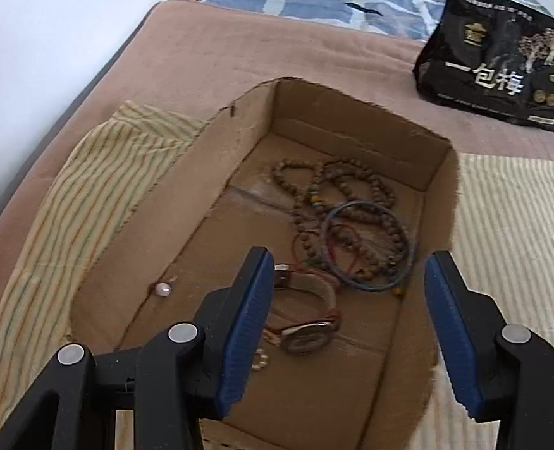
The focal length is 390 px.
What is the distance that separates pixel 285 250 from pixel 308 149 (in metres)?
0.109

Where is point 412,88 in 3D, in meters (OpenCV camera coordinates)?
(0.168, -0.171, 0.448)

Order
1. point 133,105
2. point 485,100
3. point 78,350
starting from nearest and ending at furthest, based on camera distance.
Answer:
1. point 78,350
2. point 133,105
3. point 485,100

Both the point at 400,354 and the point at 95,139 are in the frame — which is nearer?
the point at 400,354

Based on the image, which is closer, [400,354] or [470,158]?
[400,354]

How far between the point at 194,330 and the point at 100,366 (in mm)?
25

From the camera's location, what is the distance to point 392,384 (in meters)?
0.205

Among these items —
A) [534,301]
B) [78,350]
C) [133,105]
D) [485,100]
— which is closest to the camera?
[78,350]

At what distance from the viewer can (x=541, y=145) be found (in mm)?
401

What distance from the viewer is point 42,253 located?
256 millimetres

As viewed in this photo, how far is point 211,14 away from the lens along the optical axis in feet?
1.650

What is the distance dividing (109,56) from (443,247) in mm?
437

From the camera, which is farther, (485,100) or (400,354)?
(485,100)

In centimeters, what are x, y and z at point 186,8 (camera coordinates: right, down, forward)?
(-14.5, -30.6, 49.7)

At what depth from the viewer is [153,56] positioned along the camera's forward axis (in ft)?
1.421

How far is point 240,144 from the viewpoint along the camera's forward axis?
0.312 metres

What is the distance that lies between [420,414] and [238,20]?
0.529 metres

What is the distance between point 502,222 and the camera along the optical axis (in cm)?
31.5

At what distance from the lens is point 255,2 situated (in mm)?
601

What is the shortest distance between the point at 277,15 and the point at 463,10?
324 millimetres

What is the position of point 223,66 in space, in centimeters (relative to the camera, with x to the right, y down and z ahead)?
(-6.8, -18.5, 43.5)

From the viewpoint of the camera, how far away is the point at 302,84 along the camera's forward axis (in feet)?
1.009

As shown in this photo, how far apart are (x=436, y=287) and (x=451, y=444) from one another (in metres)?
0.175
